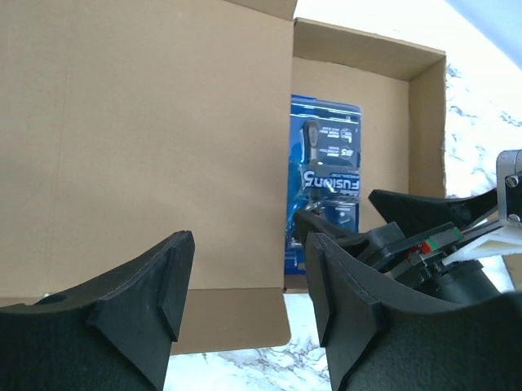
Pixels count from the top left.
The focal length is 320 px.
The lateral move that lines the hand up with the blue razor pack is eight centimetres right.
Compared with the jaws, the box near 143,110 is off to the left.
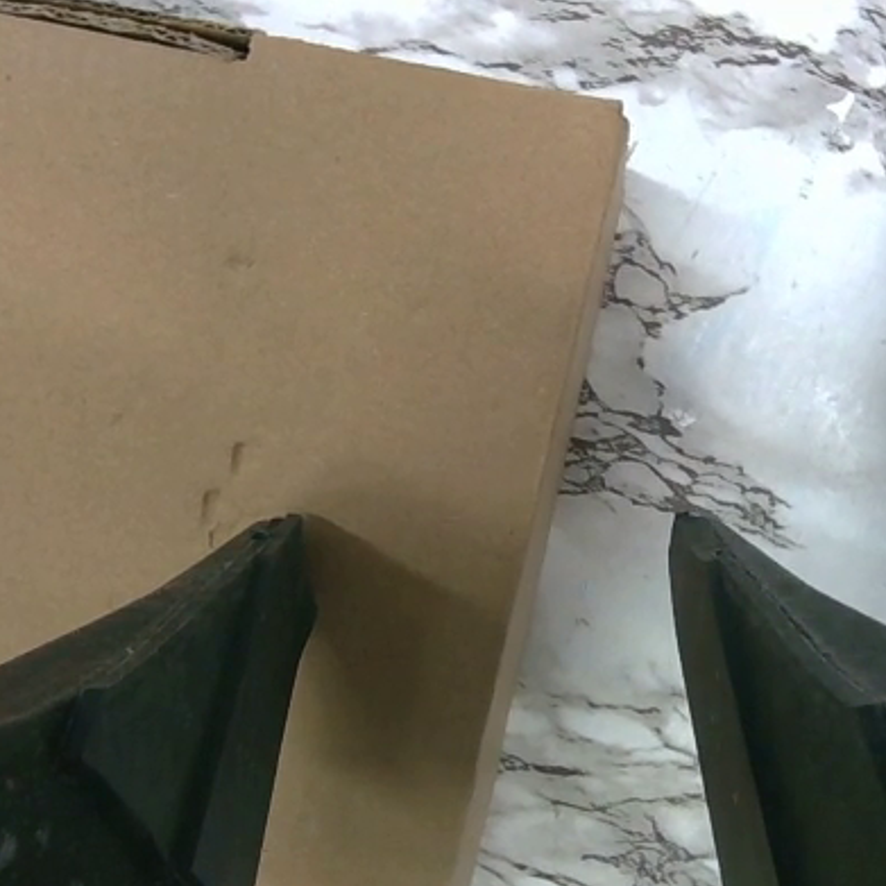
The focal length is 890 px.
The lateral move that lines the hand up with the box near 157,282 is six centimetres left.
